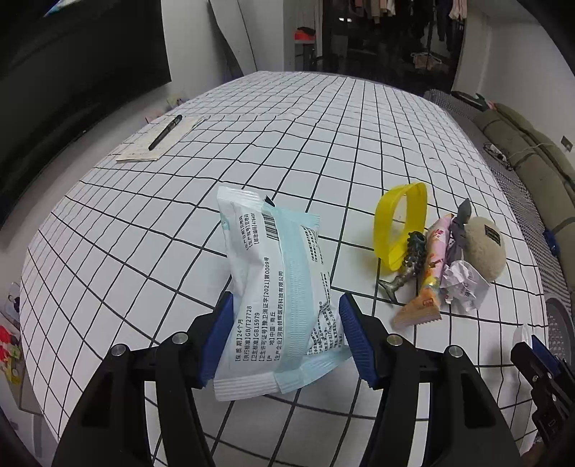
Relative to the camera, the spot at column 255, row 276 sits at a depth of 9.8 cm.
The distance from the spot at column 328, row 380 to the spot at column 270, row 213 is 11.6 cm.
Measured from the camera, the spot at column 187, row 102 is 51.5 cm away.
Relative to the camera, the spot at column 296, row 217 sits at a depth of 13.4 cm.
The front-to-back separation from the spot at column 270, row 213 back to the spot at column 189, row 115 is 31.0 cm.
